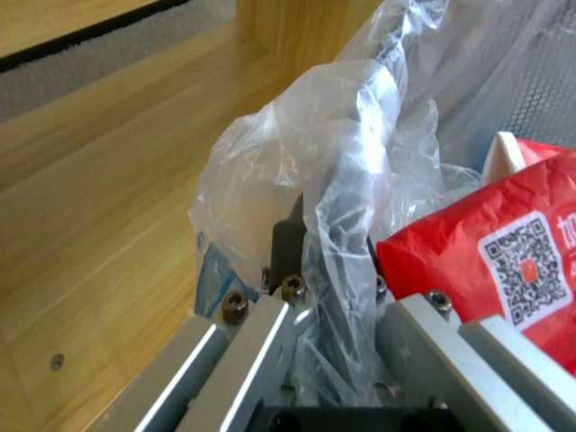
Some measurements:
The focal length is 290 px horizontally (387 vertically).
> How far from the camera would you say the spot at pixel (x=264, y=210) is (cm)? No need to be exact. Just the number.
14
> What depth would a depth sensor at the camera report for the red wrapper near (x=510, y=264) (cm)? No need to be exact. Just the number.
15
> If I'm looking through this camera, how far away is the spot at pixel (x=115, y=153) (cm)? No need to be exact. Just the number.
46
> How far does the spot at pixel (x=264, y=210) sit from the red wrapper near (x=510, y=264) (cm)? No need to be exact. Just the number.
13
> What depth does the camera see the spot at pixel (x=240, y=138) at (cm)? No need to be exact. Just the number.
16
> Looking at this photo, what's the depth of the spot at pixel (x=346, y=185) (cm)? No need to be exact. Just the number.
11
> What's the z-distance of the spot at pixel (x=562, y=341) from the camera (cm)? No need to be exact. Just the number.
14
